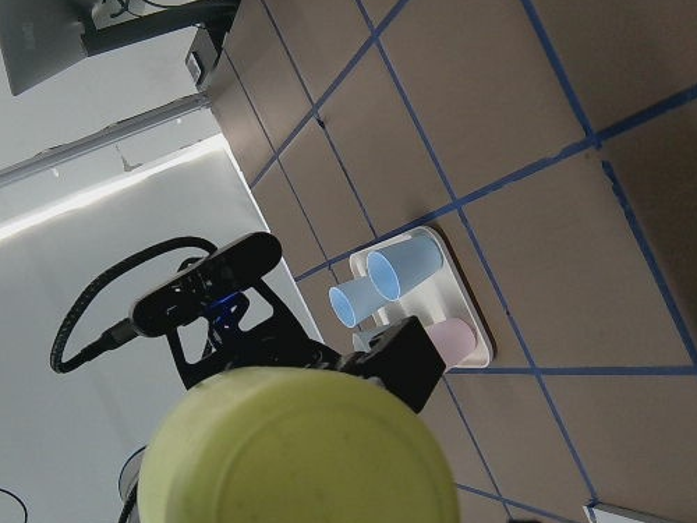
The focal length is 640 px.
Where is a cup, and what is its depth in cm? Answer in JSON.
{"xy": [403, 264], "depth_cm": 88.8}
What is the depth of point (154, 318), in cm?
32.2
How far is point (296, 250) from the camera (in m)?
1.427
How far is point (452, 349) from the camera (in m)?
0.910
